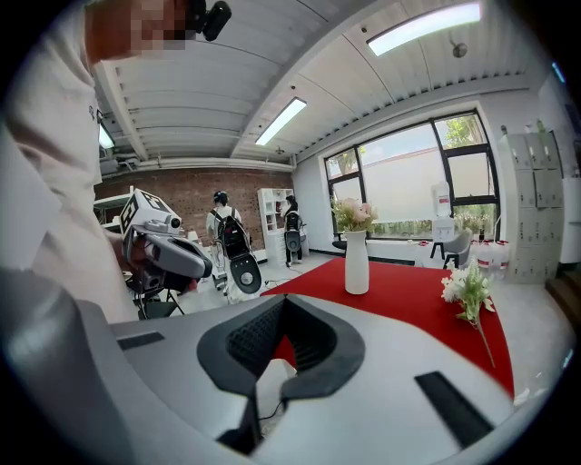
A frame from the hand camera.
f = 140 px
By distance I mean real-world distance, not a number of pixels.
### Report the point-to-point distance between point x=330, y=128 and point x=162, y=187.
13.0 feet.

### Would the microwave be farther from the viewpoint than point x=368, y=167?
Microwave not visible.

